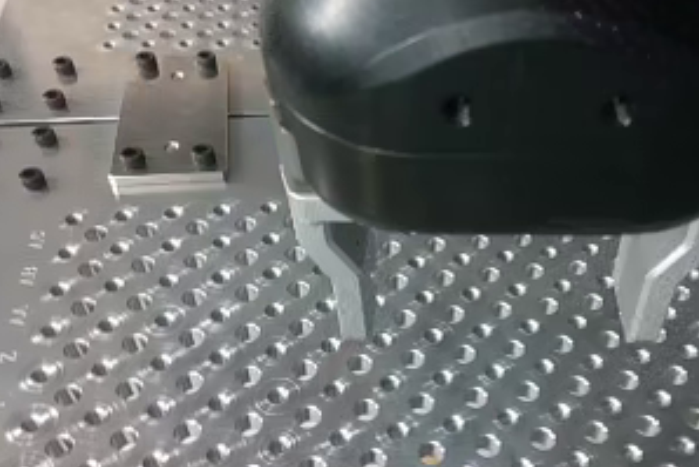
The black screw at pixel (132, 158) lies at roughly 32 cm from the camera.
